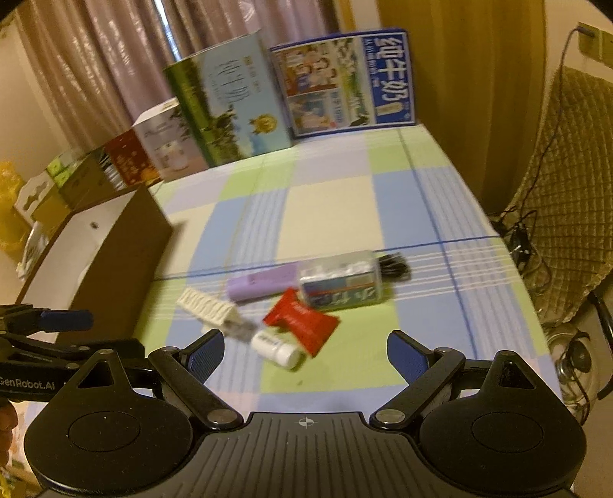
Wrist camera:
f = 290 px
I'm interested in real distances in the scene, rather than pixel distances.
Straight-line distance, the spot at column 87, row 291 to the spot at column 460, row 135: 88.3 cm.
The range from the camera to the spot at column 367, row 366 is 26.5 cm.
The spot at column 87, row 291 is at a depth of 27.7 cm.
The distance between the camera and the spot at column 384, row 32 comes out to 39.6 cm.
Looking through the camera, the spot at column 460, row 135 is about 65.1 cm away.
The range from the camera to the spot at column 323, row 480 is 3.9 cm.
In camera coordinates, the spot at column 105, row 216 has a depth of 46.3 cm.
